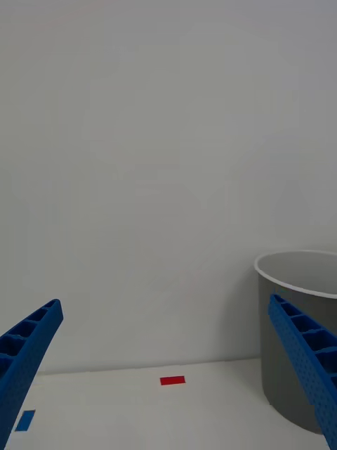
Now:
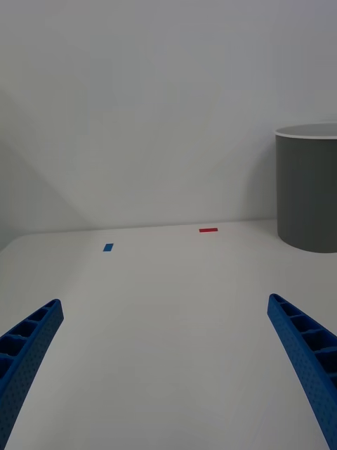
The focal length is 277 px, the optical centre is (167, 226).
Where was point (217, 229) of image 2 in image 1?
[184, 379]
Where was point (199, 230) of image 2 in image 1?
[161, 380]
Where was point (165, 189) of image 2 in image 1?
[117, 323]
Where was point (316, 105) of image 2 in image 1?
[297, 232]
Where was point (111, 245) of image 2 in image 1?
[33, 412]
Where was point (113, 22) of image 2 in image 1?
[61, 129]
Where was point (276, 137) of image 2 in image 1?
[259, 277]
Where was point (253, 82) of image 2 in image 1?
[227, 204]
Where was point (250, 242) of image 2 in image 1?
[231, 410]
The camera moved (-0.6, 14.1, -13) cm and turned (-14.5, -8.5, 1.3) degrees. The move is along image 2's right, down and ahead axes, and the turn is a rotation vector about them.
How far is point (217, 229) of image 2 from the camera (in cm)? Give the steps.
Same point in image 1: (184, 379)
Lens distortion: small
Without the rotation = (184, 379) rotated by (14.5, 8.5, -1.3) degrees = (225, 298)
Shift in y = 298 − 229 = 69 px
Pixels from centre = 298 − 226 = 72 px
Depth = (focal length × move down − pixels from centre × move ahead) / shift = (277 × 14.1 − 72 × (-13)) / 69 = (3905.7 − (-936)) / 69 = 4841.7 / 69 = 70.2 cm
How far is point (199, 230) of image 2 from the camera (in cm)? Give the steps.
Same point in image 1: (161, 380)
Lens distortion: small
Without the rotation = (161, 380) rotated by (14.5, 8.5, -1.3) degrees = (204, 298)
Shift in y = 298 − 230 = 68 px
Pixels from centre = 298 − 226 = 72 px
Depth = (focal length × move down − pixels from centre × move ahead) / shift = (277 × 14.1 − 72 × (-13)) / 68 = (3905.7 − (-936)) / 68 = 4841.7 / 68 = 71.2 cm
